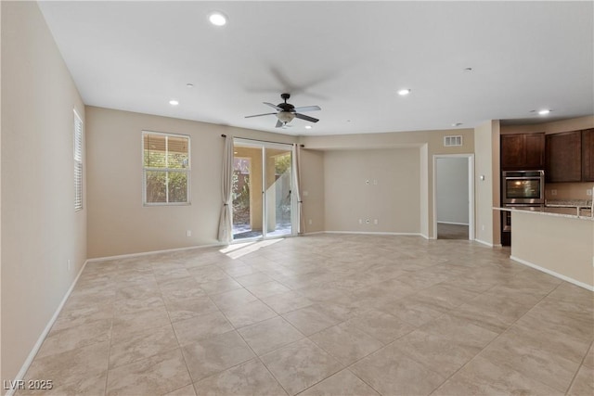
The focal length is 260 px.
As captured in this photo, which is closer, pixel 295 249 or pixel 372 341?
pixel 372 341

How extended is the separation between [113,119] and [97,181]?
1.21m

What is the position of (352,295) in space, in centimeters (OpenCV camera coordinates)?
(67, 119, 312)

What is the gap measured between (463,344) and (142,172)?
5680mm

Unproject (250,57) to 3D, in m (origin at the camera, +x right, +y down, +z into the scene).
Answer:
(-0.54, -1.63, 2.97)

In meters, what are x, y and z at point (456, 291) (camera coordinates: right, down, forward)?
(2.00, 1.17, 3.21)

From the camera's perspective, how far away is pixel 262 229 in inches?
269

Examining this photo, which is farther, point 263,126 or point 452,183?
point 452,183

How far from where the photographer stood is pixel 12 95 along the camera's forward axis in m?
1.75

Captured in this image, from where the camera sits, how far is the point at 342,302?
2912 millimetres

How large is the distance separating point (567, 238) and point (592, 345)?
2154 millimetres

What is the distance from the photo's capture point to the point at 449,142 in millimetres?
6527

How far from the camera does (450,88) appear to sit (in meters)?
3.89

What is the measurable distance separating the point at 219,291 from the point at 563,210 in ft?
16.2

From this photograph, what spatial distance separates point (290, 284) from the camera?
353cm

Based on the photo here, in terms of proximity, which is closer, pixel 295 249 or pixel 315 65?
pixel 315 65

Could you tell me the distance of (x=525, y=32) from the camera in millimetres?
2512

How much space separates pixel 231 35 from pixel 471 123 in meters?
5.88

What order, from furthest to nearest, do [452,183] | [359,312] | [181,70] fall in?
1. [452,183]
2. [181,70]
3. [359,312]

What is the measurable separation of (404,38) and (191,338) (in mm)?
3504

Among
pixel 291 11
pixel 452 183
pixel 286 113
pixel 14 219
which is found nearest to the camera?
pixel 14 219

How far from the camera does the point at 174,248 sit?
5500 millimetres

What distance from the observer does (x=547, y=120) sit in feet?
18.7
